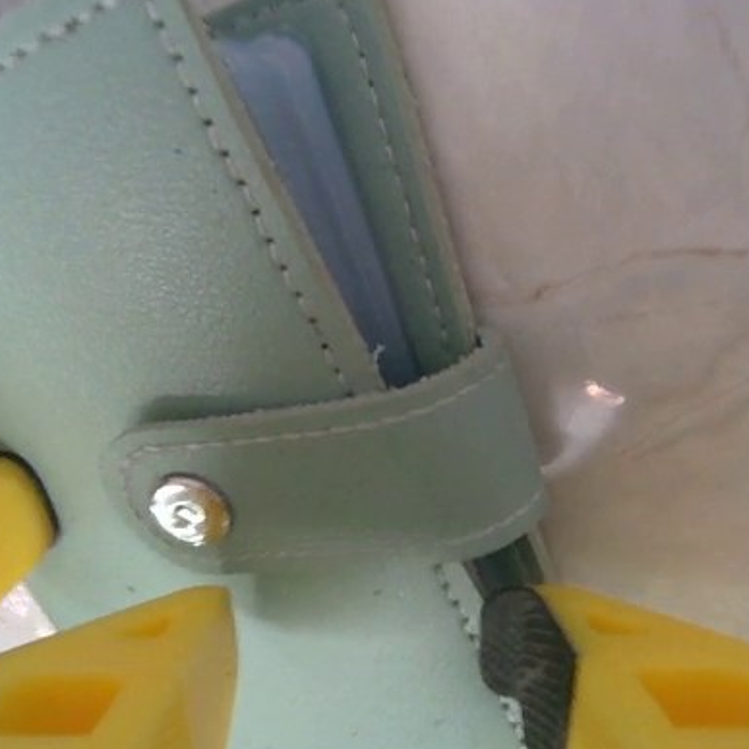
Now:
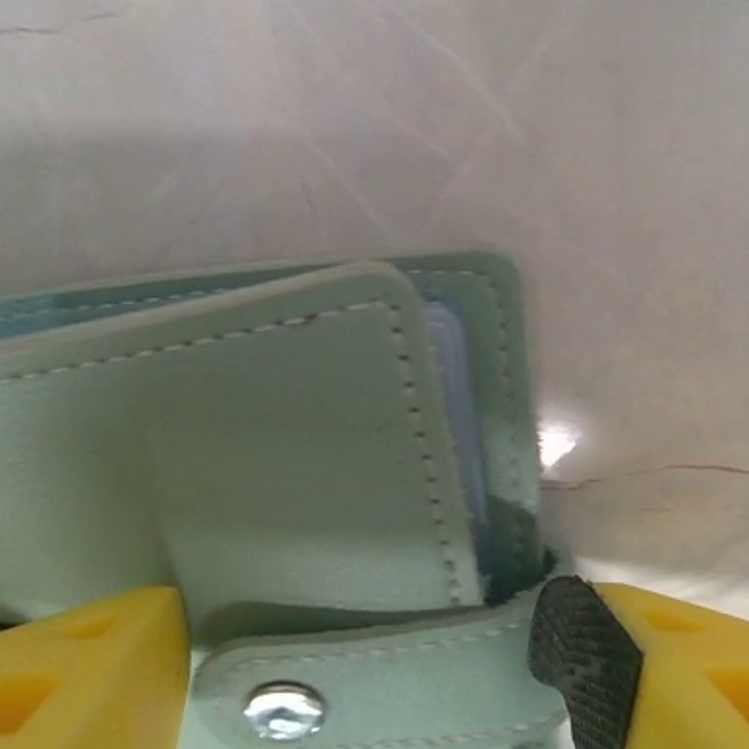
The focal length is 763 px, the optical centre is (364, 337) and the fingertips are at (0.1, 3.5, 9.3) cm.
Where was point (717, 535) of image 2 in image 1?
[705, 342]
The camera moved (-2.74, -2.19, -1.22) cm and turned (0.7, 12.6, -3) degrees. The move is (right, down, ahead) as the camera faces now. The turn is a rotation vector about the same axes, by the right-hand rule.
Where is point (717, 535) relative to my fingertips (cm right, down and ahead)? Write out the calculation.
Same point in image 1: (705, 342)
Lens distortion: small
With the camera's turn undone = (705, 342) rotated by (-0.7, -12.6, 3) degrees = (518, 363)
Parallax in x = 518 − 717 = -199 px
Pixels from centre = 518 − 364 = 154 px
Depth = (focal length × move right − pixels from centre × move ahead) ÷ parallax = (763 × (-2.74) − 154 × (-1.22)) ÷ (-199) = (-2090.62 − (-187.88)) ÷ (-199) = -1902.74 ÷ (-199) = 9.6 cm
Right of the camera = (x − centre x) × depth ÷ focal length = (717 − 364) × 9.6 ÷ 763 = 4.4 cm
Down from the camera = (y − centre y) × depth ÷ focal length = (535 − 337) × 9.6 ÷ 763 = 2.5 cm
From the fingertips = (right, down, depth) − fingertips = (4.4, 2.5, 9.6) − (0.1, 3.5, 9.3) = (4.3, -1.0, 0.3) cm
Between the fingers? maybe
